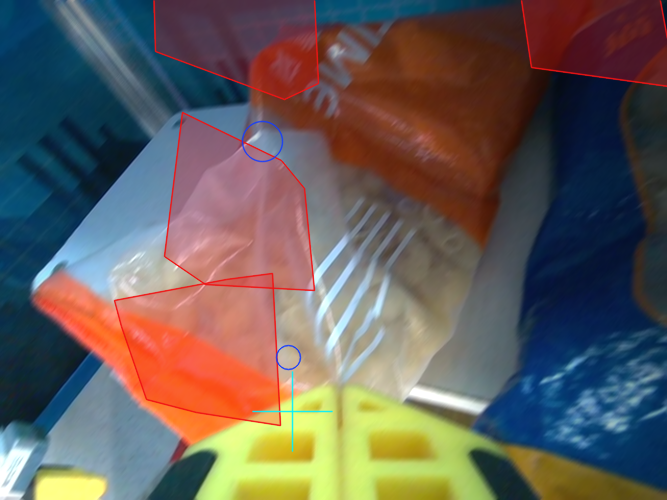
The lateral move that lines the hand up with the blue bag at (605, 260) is 3.1 inches to the right.
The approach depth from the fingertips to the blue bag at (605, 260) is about 1.5 inches.
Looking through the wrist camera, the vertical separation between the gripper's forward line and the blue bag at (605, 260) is 0.7 inches up.
